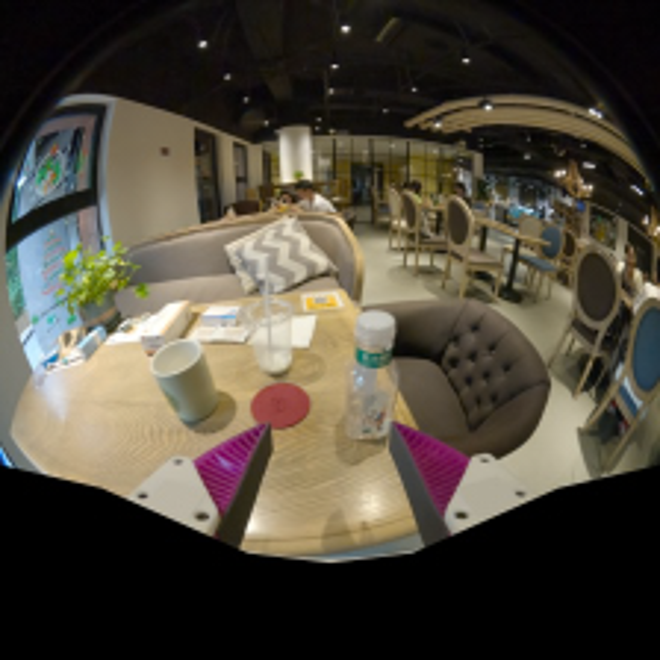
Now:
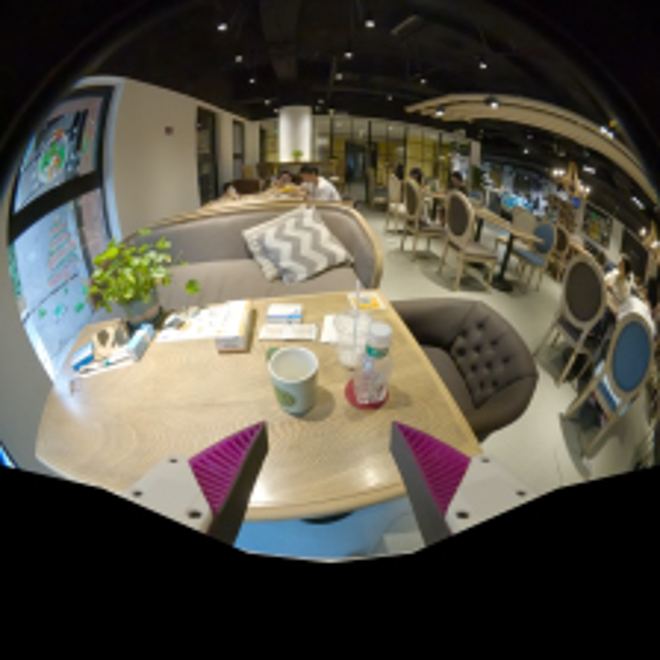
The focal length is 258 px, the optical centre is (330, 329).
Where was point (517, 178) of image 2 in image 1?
[522, 189]
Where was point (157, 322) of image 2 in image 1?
[112, 326]
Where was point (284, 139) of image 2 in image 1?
[285, 160]
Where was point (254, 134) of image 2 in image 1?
[257, 156]
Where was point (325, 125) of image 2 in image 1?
[327, 145]
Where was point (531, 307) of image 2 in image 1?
[543, 316]
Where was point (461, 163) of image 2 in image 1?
[465, 177]
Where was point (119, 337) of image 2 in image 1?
[80, 339]
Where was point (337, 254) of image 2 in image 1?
[318, 263]
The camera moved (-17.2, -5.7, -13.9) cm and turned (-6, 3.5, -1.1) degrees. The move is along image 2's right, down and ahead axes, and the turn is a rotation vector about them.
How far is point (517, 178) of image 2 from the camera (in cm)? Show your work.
Same point in image 1: (522, 189)
Lens distortion: too large to triangulate
Estimated depth ≈ 434.4 cm
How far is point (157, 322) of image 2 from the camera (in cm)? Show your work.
Same point in image 1: (112, 326)
Lens distortion: too large to triangulate
Estimated depth ≈ 66.1 cm
